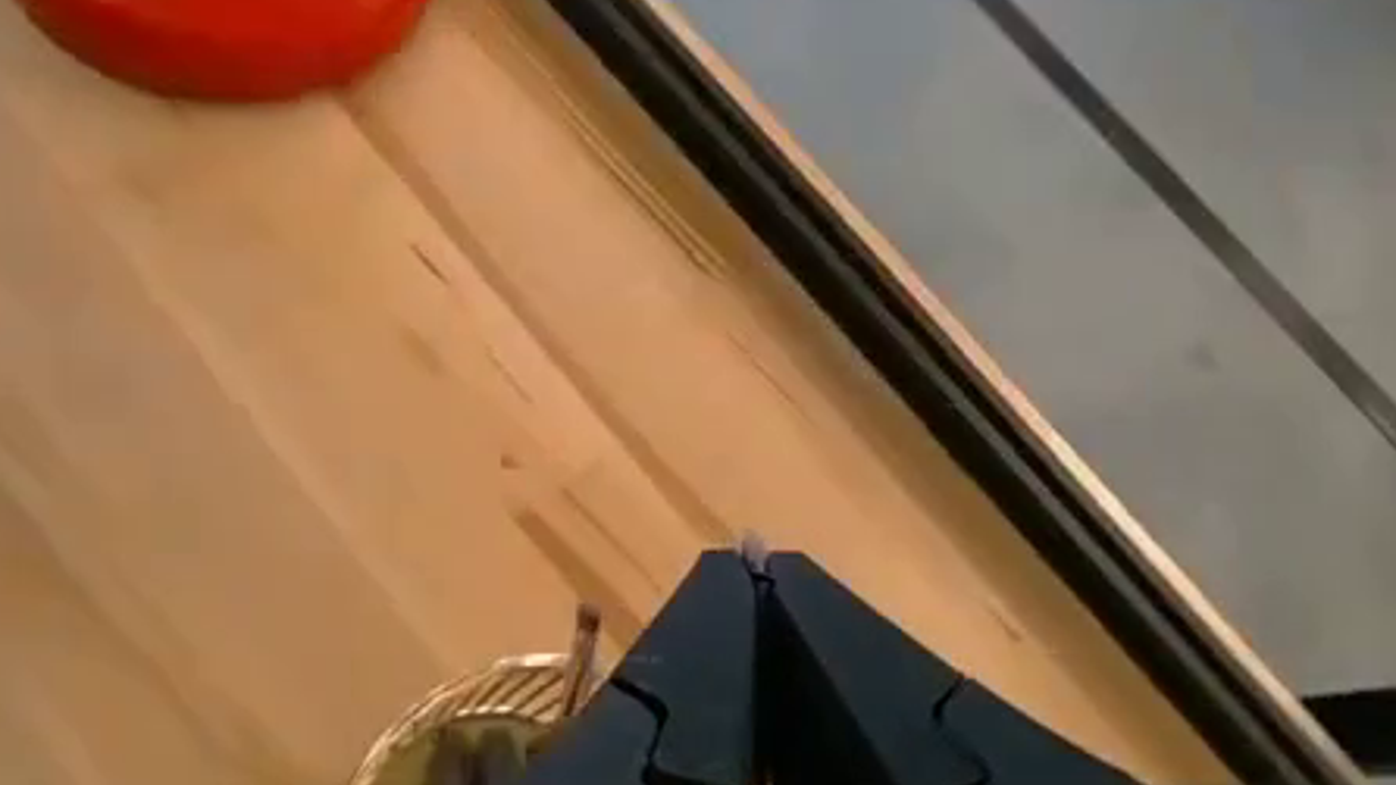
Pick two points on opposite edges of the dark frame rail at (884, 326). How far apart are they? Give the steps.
Real span ≈ 2.6 cm
Endpoints: (858, 351), (913, 301)
Span in the image = √((913 − 858)² + (351 − 301)²) = 74 px
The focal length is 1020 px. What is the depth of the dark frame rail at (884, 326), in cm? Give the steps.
Distance = focal length × real span / span in the image = 1020 × 2.6 / 74 = 35.8 cm
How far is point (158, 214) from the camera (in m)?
0.317
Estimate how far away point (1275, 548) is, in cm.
144.0
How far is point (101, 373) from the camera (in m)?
0.295
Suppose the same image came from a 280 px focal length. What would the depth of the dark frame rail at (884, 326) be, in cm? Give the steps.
Distance = focal length × real span / span in the image = 280 × 2.6 / 74 = 9.8 cm
